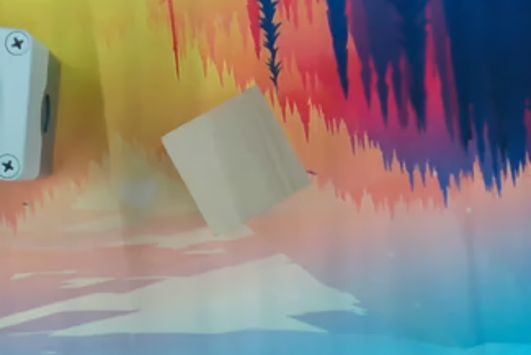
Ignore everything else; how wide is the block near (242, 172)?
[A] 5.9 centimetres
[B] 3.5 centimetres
[A]
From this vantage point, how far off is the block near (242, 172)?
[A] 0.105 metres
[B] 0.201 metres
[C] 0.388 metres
[C]
